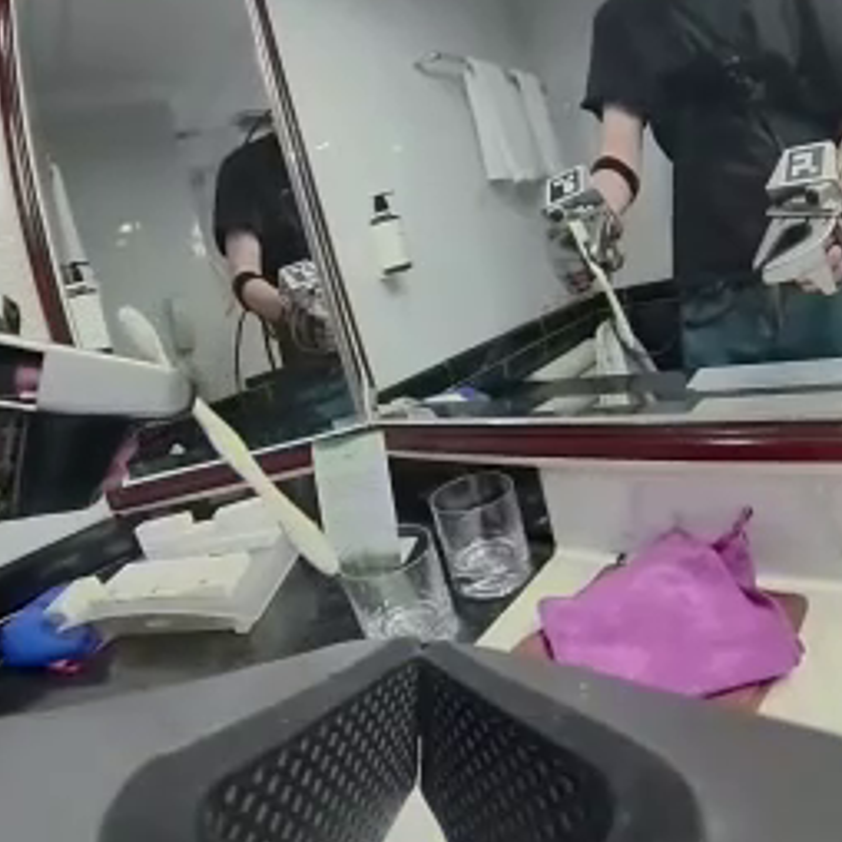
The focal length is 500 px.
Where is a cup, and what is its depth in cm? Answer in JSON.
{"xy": [402, 601], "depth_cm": 35.1}
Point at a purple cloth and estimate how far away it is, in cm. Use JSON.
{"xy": [681, 618], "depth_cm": 29.6}
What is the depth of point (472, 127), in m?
1.304
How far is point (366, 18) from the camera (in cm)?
104.5
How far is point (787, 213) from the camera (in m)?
0.524
